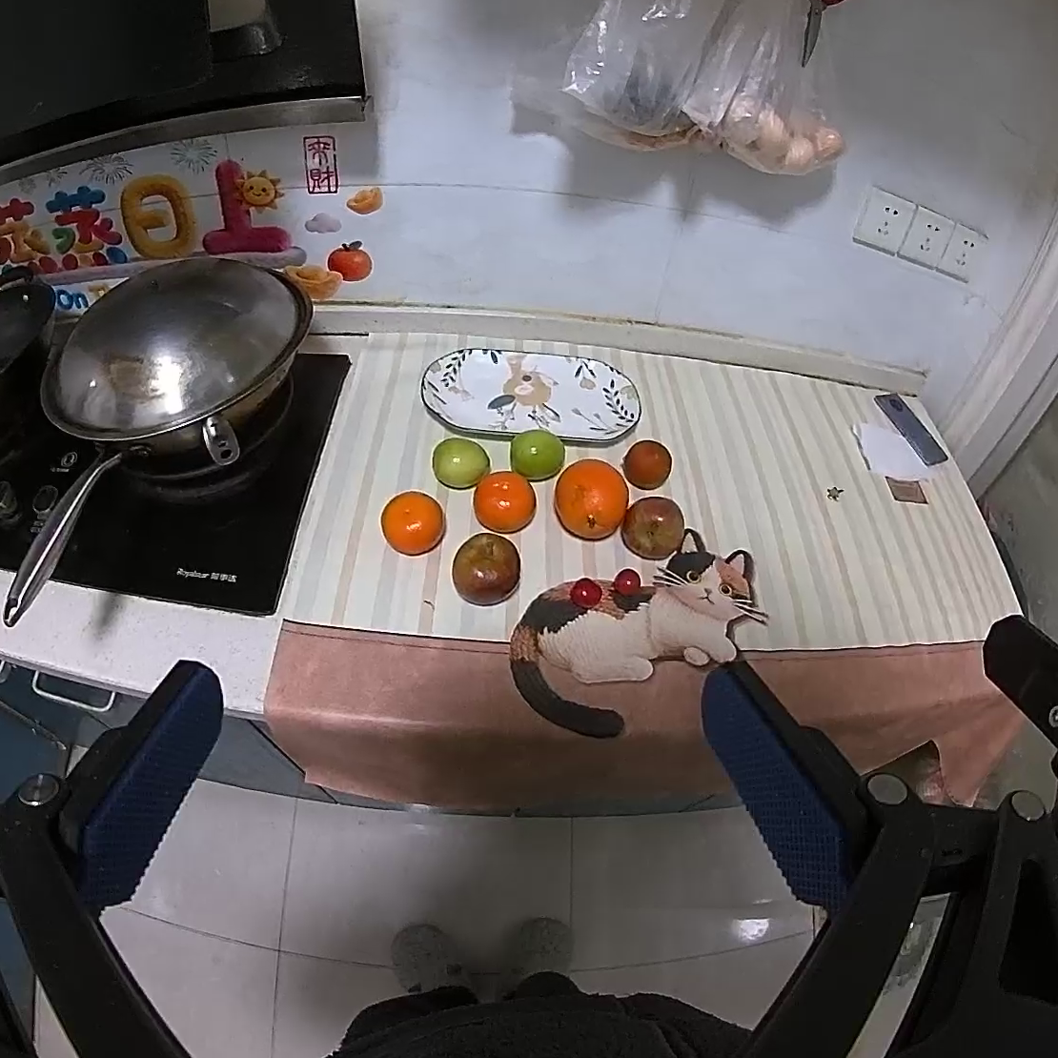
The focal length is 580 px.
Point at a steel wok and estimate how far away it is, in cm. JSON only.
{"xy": [173, 372], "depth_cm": 50.3}
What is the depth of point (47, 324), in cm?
61.4
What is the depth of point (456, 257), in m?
0.75
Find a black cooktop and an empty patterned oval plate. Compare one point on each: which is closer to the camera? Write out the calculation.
Black cooktop: at (228, 534), depth ≈ 59.9 cm
Empty patterned oval plate: at (445, 390), depth ≈ 74.2 cm
Depths: 59.9 < 74.2
Closer to the camera: black cooktop
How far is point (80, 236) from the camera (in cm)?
70.2
